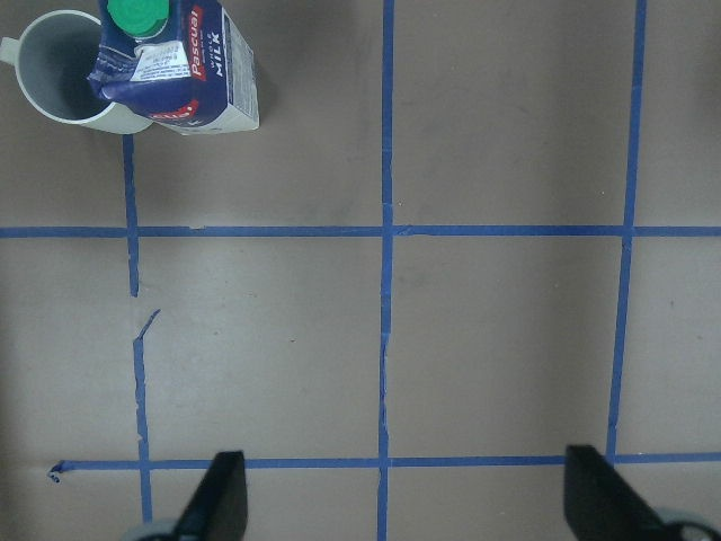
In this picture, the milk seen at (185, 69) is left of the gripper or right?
left

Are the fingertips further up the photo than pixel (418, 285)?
no

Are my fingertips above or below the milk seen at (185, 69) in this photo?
below

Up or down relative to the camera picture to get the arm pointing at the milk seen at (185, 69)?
up

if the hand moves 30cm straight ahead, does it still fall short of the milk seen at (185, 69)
no

